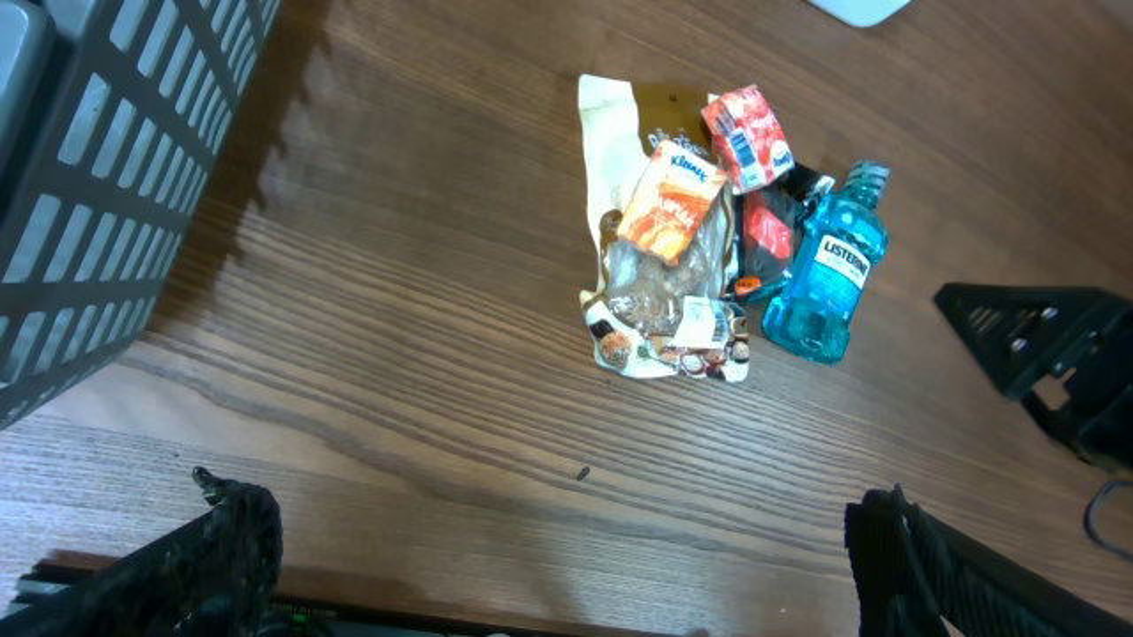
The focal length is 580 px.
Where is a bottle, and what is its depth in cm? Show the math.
Position in the image: (808, 317)
Edge pixels: (797, 352), (875, 163)
Size in the image = sqrt((875 - 797)**2 + (352 - 163)**2) = 204 px
Physical size ~ 17.8 cm
Distance from the camera = focal length * physical size / size in the image = 580 * 17.8 / 204 = 50.6 cm
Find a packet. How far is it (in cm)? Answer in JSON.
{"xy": [666, 328], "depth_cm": 43.0}
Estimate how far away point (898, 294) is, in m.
0.540
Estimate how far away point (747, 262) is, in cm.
45.5
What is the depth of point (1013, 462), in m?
0.603
